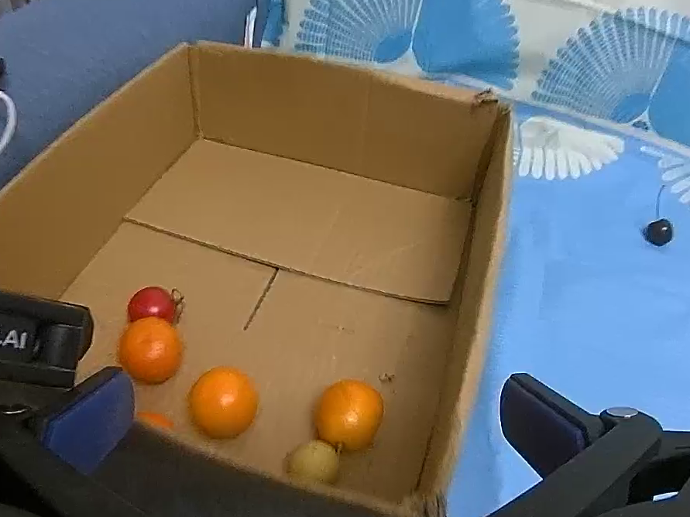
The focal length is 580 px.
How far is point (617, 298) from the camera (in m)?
0.438
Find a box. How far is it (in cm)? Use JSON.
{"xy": [320, 207], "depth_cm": 47.3}
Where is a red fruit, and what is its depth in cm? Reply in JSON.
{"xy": [152, 302], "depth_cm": 35.4}
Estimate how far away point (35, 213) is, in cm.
34.2
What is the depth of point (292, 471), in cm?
27.8
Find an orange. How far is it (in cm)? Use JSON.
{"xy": [346, 414], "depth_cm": 29.3}
